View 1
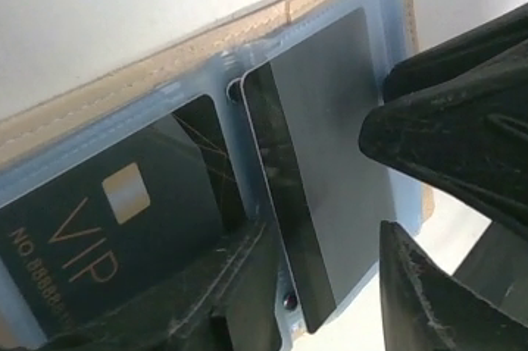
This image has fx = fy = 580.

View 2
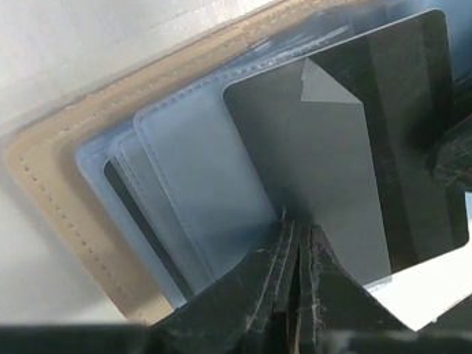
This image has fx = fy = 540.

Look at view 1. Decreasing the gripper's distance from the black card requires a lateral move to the left.
